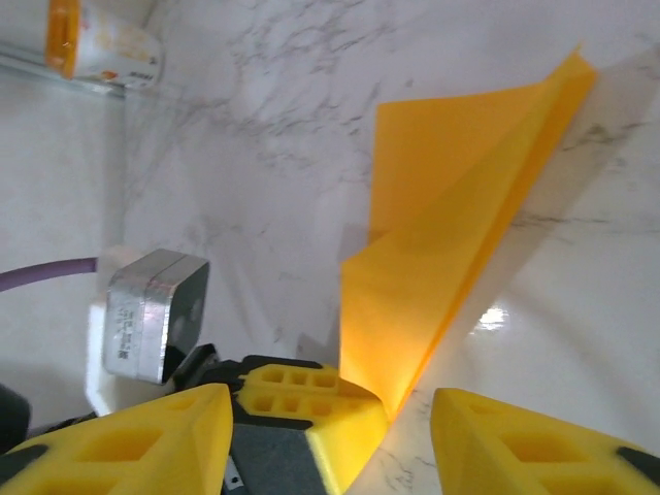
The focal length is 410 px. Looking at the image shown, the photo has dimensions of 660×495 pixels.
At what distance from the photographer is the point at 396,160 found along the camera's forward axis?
185mm

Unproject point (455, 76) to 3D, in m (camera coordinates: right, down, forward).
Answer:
(0.050, -0.070, 0.162)

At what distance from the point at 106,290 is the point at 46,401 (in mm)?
612

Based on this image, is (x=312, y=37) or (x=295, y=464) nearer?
(x=295, y=464)

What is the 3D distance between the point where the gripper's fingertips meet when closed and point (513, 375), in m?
0.078

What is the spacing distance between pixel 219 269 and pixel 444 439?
28.0 cm

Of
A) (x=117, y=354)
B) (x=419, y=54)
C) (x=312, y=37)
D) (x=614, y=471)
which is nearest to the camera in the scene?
(x=614, y=471)

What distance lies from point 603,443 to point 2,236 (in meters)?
0.762

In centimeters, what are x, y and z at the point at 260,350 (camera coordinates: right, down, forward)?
(-4.8, 6.8, 27.8)

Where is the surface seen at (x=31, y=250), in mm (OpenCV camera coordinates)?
(-463, -1, 623)

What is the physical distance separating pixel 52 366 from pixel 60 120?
1.320 ft

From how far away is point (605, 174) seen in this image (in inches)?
4.70

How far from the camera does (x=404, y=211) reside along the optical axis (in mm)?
180

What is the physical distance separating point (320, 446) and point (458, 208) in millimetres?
103

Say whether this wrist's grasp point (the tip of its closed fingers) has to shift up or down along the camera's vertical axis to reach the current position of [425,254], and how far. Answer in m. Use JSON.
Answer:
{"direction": "up", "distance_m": 0.035}

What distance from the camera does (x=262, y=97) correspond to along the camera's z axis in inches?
11.41

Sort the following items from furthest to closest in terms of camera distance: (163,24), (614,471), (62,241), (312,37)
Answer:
(62,241) → (163,24) → (312,37) → (614,471)

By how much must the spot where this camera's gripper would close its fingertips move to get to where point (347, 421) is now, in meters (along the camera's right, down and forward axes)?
(0.006, 0.032, 0.069)

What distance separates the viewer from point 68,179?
670 mm

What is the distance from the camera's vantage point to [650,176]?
111 millimetres

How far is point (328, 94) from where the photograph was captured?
0.229 metres

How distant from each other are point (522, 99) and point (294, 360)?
0.150 meters

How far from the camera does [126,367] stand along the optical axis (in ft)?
0.490

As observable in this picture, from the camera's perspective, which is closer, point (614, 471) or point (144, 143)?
point (614, 471)

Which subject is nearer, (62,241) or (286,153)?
(286,153)

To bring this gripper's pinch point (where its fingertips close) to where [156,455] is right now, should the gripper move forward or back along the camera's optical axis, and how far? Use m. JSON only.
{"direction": "back", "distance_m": 0.032}

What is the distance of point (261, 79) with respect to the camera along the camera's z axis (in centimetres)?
29.2
